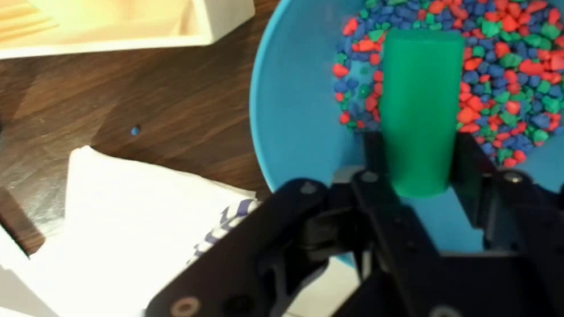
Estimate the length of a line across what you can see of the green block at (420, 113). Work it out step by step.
True span ~ 2.8 cm
Endpoints: (379, 111), (456, 116)
Span in the image = sqrt((456 - 379)**2 + (116 - 111)**2) = 77 px
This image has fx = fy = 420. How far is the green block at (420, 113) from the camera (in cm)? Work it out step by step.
Depth = focal length * true span / span in the image = 420 * 2.8 / 77 = 15.3 cm
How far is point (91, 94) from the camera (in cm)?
25.4
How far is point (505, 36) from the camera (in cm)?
20.3
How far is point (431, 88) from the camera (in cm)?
14.7
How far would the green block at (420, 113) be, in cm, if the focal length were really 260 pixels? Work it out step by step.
Depth = focal length * true span / span in the image = 260 * 2.8 / 77 = 9.5 cm
